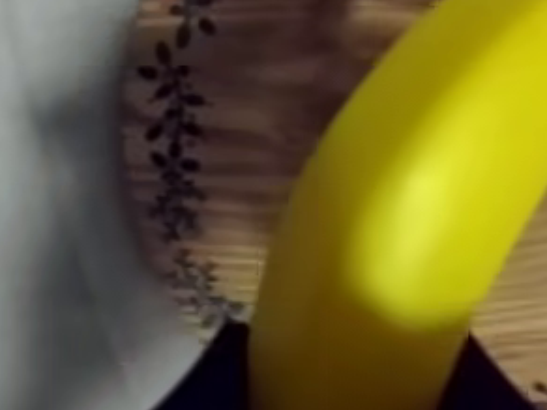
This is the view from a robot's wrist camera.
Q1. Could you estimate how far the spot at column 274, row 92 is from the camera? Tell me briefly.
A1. I'd say 0.283 m.

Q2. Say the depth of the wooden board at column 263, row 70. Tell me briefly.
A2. I'd say 0.280 m.

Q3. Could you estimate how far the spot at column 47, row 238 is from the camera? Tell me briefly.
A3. Roughly 0.291 m.

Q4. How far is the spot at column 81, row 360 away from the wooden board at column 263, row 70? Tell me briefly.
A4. Looks like 0.146 m.

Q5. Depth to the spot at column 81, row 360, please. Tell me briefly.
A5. About 0.304 m.

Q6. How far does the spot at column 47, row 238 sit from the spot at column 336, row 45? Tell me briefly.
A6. I'd say 0.141 m.

